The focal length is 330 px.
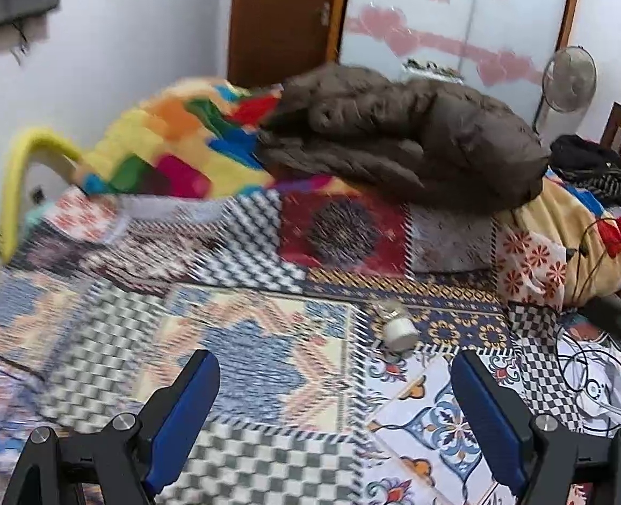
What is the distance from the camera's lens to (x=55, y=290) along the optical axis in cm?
37.0

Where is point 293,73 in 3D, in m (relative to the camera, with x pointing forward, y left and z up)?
(2.454, 0.167, 1.484)

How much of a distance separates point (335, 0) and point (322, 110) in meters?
1.594

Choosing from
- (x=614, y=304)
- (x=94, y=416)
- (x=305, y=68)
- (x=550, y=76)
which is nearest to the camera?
(x=614, y=304)

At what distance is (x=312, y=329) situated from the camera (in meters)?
0.374

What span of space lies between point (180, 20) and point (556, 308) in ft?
7.857

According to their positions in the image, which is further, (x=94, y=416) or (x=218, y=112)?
(x=218, y=112)

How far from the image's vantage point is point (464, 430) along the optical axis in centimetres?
27.6

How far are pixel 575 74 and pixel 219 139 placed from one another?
1813 millimetres

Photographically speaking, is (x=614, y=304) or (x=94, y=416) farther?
(x=94, y=416)

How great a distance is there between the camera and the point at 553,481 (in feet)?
0.136

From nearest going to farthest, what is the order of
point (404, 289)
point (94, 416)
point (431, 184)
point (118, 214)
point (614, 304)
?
point (614, 304) < point (94, 416) < point (404, 289) < point (431, 184) < point (118, 214)

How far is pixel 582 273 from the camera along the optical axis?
1.700 feet

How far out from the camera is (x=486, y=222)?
50.0 centimetres

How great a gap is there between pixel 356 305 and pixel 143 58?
1.849 metres

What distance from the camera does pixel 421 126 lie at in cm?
46.5

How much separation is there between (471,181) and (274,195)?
0.309 meters

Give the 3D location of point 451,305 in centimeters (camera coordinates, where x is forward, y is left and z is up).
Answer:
(41.5, -19.0, -7.1)

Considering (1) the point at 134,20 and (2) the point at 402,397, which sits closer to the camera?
(2) the point at 402,397

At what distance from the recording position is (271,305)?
1.305ft

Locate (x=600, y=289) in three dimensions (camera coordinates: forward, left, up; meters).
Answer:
(0.522, -0.643, -0.075)

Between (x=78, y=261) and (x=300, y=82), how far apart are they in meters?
0.546

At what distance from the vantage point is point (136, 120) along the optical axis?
0.654 metres
